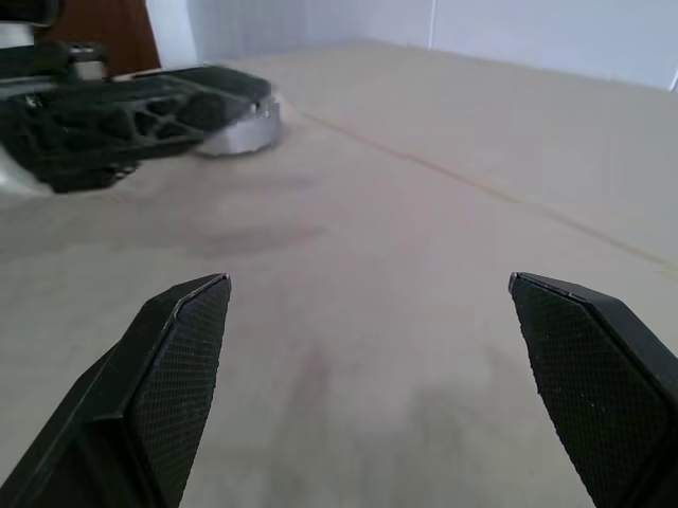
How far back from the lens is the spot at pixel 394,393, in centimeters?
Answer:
It's 16.1 cm away.
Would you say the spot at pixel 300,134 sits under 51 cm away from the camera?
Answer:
yes
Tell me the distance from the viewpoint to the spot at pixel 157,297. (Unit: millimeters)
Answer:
It's roughly 81 mm from the lens.
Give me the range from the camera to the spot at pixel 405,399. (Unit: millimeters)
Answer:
159 mm from the camera.
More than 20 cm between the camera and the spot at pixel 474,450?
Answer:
no
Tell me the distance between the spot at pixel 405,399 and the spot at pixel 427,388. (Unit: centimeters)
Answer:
Roughly 1.0 cm in a straight line.
